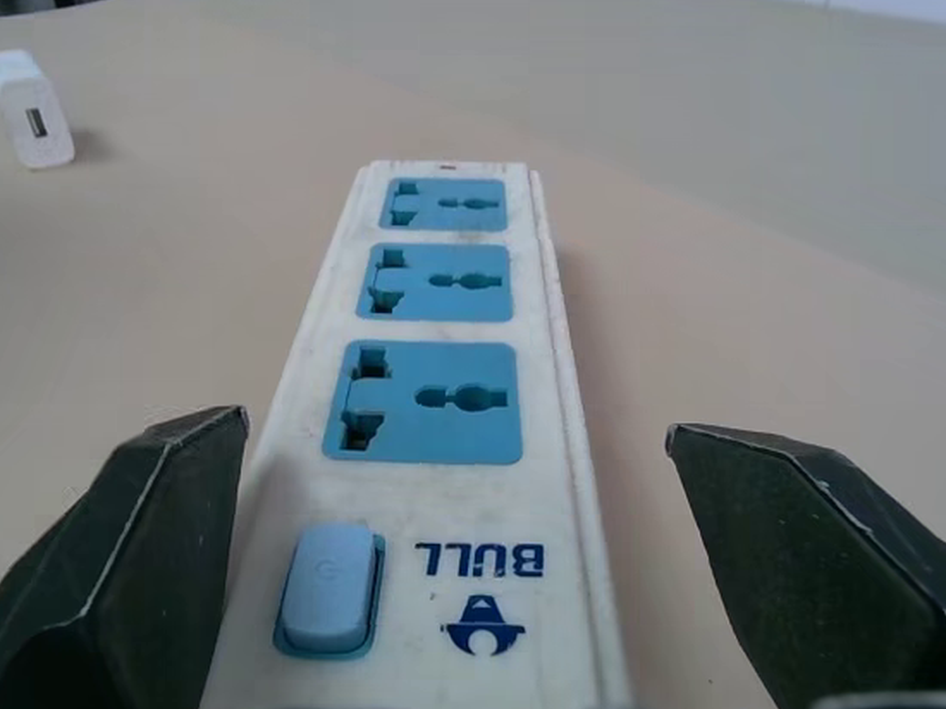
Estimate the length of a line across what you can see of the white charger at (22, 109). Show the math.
Real span ≈ 2.2 cm
Opposite edges: (4, 117), (55, 97)
Apparent span = √((55 - 4)² + (117 - 97)²) = 55 px
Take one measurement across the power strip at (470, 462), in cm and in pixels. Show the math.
Real span ≈ 5.4 cm
Opposite edges: (263, 430), (593, 482)
Apparent span = √((593 - 263)² + (482 - 430)²) = 334 px
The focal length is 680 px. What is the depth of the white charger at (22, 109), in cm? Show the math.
Distance = focal length × real span / apparent span = 680 × 2.2 / 55 = 27.2 cm
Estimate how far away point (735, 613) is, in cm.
8.5
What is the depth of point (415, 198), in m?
0.18
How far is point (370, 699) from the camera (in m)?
0.08
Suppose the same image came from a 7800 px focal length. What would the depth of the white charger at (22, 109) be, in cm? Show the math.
Distance = focal length × real span / apparent span = 7800 × 2.2 / 55 = 312.0 cm
